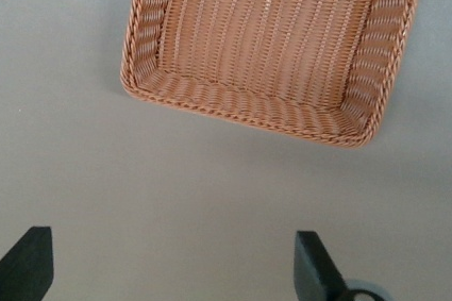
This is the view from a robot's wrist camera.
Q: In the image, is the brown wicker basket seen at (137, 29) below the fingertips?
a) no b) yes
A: a
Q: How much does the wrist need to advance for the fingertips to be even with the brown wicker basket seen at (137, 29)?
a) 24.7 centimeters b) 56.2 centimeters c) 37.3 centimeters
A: c
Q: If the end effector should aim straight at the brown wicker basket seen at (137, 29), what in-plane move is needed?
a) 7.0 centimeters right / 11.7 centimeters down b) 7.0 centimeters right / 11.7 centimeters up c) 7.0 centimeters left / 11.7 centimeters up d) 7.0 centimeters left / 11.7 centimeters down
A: c
